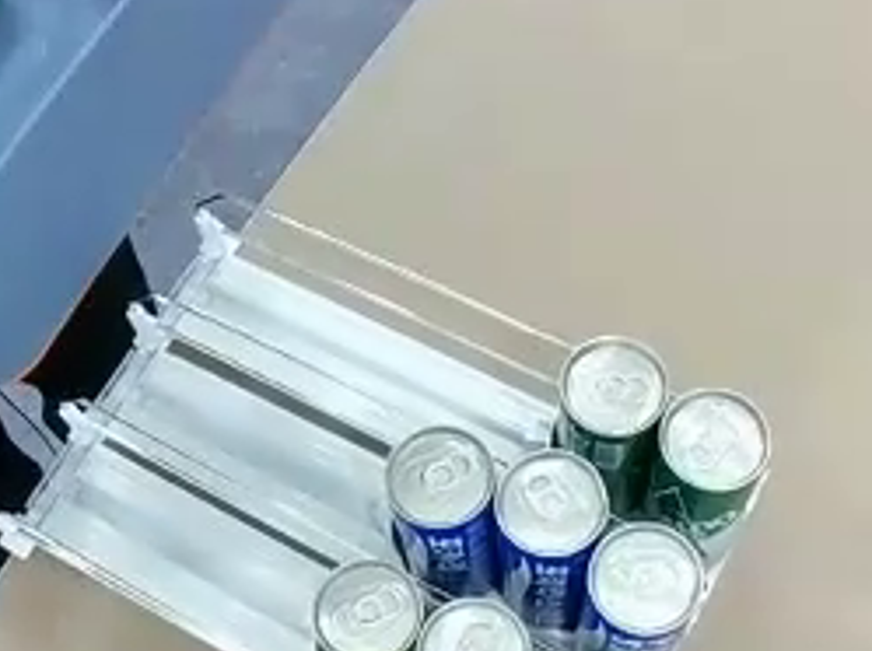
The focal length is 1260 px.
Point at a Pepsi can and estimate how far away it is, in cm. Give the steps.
Position in the image: (551, 509)
Opposite edges: (502, 544), (593, 544)
Span in pixels = 593 - 502 = 91 px
Real span ≈ 4.1 cm
Depth = focal length * real span / span in pixels = 1260 * 4.1 / 91 = 56.8 cm
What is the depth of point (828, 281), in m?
0.737
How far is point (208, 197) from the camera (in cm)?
193.7
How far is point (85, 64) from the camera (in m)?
0.432
